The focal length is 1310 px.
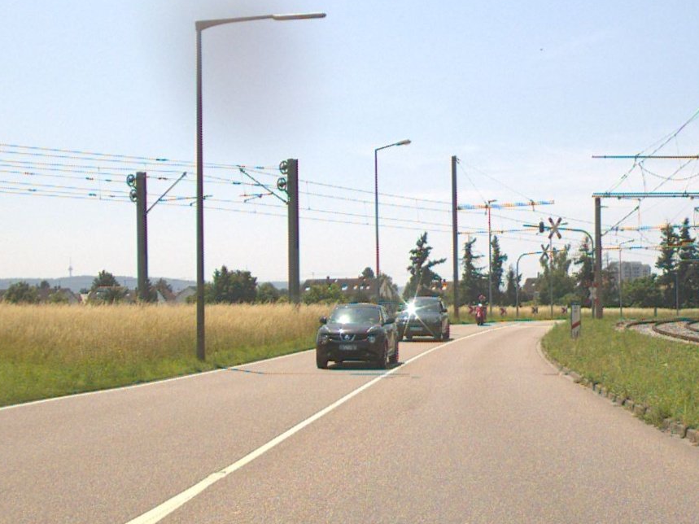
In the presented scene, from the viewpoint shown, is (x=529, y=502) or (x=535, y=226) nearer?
(x=529, y=502)

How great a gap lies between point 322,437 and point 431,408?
464 cm

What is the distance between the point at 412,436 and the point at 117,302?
114ft

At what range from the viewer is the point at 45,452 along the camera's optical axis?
14.6 metres

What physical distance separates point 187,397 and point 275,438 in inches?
298

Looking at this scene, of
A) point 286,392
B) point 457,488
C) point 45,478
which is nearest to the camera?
point 457,488

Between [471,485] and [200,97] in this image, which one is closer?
[471,485]

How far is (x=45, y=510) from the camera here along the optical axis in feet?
34.2

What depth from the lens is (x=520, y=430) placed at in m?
17.3

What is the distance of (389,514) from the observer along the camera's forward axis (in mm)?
10110

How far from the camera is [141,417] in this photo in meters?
19.3

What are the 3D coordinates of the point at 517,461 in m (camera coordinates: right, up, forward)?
(1.75, -1.98, 13.50)

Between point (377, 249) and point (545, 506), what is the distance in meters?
52.7

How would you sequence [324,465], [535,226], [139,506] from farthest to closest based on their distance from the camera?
[535,226] → [324,465] → [139,506]

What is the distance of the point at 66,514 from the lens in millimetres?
10245

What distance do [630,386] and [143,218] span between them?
44.9 m

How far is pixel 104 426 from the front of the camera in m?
17.7

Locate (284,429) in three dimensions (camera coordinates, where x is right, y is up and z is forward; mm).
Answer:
(-853, -2104, 17456)

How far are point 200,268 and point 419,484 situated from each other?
2365 centimetres

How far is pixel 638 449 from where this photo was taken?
14.9 m

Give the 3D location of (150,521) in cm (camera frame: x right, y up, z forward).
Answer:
(-146, -184, 984)

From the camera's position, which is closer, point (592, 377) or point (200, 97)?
point (592, 377)

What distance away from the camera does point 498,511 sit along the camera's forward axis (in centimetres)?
1031
